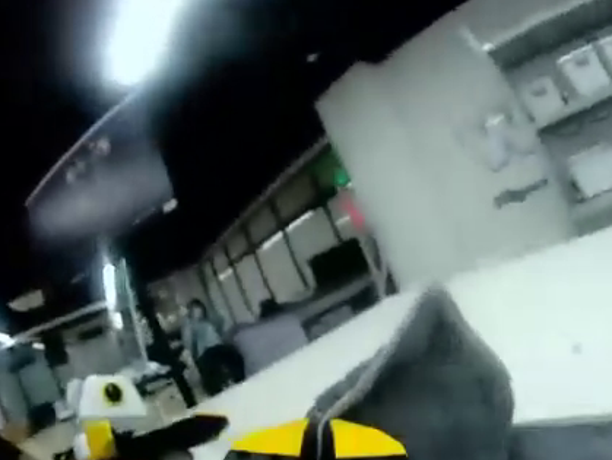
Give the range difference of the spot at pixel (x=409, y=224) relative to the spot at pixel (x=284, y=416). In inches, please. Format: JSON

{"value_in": 101.0}

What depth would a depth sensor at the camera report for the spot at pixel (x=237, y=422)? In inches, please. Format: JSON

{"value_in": 17.1}

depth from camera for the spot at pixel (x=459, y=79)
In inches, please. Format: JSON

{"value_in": 95.9}

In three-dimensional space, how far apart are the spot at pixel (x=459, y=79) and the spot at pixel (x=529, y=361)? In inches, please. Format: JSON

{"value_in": 116.5}

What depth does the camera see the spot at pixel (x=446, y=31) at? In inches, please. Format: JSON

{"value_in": 92.6}

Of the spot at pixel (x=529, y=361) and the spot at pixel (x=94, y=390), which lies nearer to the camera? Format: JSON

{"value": "spot at pixel (x=94, y=390)"}

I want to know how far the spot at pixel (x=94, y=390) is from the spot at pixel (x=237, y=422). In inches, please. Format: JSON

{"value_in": 11.7}

